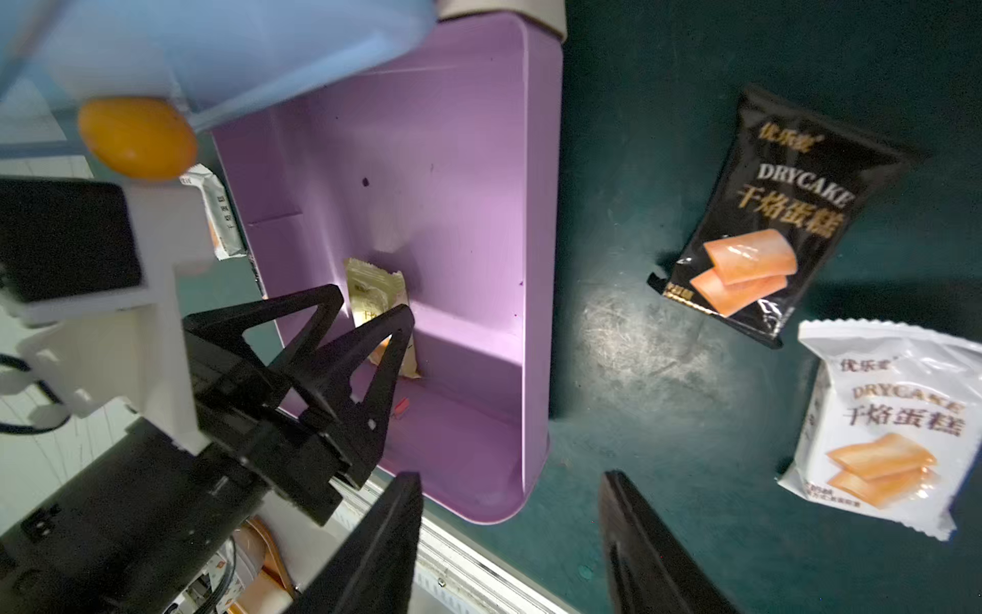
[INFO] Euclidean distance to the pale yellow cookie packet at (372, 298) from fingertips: 6 in
